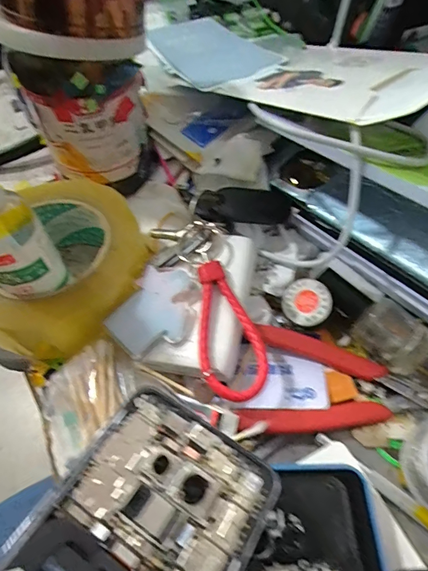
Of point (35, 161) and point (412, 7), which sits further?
point (35, 161)

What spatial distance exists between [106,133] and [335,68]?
0.581ft

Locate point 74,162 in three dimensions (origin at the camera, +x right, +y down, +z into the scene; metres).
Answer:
(-0.109, -0.096, 0.299)

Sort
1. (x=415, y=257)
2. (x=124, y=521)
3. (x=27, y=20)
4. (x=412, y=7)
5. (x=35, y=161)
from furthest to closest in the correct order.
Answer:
(x=35, y=161) > (x=412, y=7) > (x=27, y=20) > (x=415, y=257) > (x=124, y=521)

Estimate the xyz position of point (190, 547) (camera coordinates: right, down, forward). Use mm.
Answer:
(-9, 99, 146)

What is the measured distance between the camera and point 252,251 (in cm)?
27.0

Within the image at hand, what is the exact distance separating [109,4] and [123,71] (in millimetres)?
38

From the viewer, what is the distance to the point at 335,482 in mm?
191

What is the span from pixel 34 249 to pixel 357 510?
0.693ft

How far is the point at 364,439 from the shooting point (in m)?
0.222

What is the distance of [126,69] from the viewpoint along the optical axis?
27.4 cm

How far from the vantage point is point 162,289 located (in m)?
0.244

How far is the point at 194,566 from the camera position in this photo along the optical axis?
142mm

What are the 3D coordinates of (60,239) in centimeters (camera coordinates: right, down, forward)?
(-12.2, -3.7, 30.4)

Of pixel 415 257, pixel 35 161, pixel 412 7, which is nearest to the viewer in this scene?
pixel 415 257

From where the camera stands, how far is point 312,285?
249mm

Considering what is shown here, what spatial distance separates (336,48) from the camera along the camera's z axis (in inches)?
13.38

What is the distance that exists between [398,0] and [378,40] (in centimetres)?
3.4

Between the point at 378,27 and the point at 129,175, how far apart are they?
24.6cm

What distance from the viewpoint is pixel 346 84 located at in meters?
0.256

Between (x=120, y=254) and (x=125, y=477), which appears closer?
(x=125, y=477)

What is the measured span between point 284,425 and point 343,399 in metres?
0.043
